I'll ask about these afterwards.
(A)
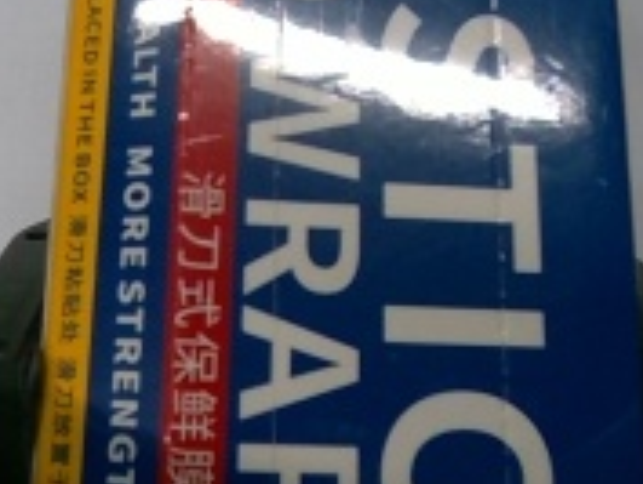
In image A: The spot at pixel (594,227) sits 78 mm from the camera.
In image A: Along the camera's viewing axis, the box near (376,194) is 76 mm out.
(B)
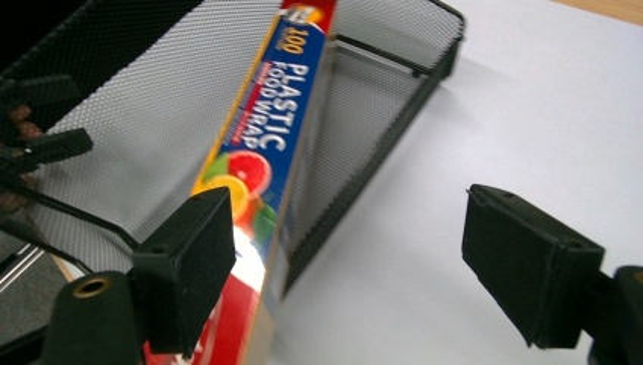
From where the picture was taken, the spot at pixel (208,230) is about 79 mm away.
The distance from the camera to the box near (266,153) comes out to 189 mm.
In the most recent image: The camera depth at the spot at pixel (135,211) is 322 mm.
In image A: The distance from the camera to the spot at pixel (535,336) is 75 mm.
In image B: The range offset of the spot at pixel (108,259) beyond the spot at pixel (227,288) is 139 mm.
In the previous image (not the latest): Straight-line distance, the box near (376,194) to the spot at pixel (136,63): 27 mm.
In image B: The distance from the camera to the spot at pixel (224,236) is 88 mm.
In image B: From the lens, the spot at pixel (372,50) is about 337 mm away.
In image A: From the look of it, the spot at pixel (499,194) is 77 mm from the camera.
